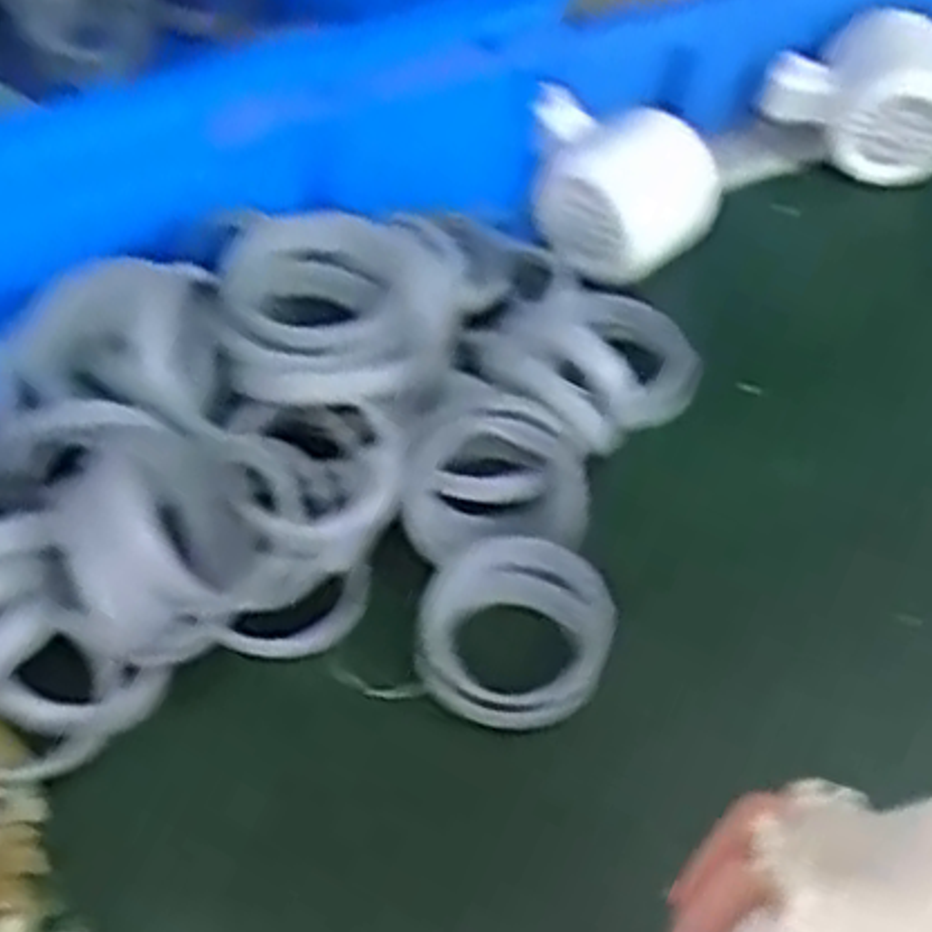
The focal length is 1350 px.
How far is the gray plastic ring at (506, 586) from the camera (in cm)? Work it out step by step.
Endpoints: (416, 631), (615, 631)
Physical size ≈ 6.7 cm
Size in the image = 615 - 416 = 199 px
Distance = focal length × physical size / size in the image = 1350 × 6.7 / 199 = 45.5 cm
